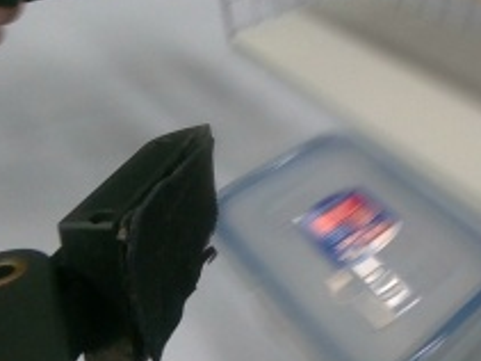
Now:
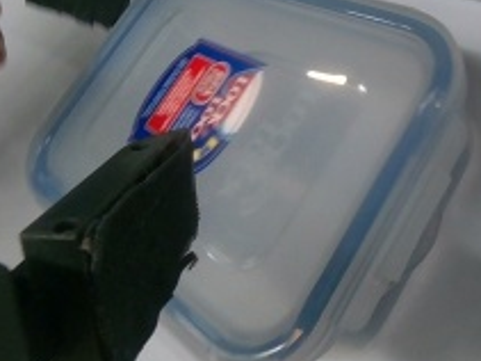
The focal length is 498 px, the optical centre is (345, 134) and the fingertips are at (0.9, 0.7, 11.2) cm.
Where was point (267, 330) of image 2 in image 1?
out of view
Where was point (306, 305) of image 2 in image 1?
out of view
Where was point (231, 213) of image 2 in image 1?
[365, 297]
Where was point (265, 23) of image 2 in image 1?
[401, 198]
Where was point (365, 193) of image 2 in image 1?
[448, 317]
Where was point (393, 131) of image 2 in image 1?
[468, 292]
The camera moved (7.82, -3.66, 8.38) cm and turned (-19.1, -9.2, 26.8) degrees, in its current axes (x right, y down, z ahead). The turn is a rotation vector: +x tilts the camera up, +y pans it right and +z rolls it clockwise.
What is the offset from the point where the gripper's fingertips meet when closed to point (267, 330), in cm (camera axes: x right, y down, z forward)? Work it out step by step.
Match in image 1: out of view, so can't triangulate
Depth ≈ 10.1 cm
Right of the camera = (x − centre x) × depth ÷ focal length = (267 − 345) × 10.1 ÷ 498 = -1.6 cm
Down from the camera = (y − centre y) × depth ÷ focal length = (330 − 134) × 10.1 ÷ 498 = 4.0 cm
From the fingertips = (right, down, depth) − fingertips = (-1.6, 4.0, 10.1) − (0.9, 0.7, 11.2) = (-2.5, 3.3, -1.1) cm
Would closing now pinch that exact spot? no
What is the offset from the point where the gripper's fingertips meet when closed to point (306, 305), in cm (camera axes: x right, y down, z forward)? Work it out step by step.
Match in image 1: out of view, so can't triangulate
Depth ≈ 10.0 cm
Right of the camera = (x − centre x) × depth ÷ focal length = (306 − 345) × 10.0 ÷ 498 = -0.8 cm
Down from the camera = (y − centre y) × depth ÷ focal length = (305 − 134) × 10.0 ÷ 498 = 3.4 cm
From the fingertips = (right, down, depth) − fingertips = (-0.8, 3.4, 10.0) − (0.9, 0.7, 11.2) = (-1.7, 2.7, -1.2) cm
Would closing now pinch that exact spot? no
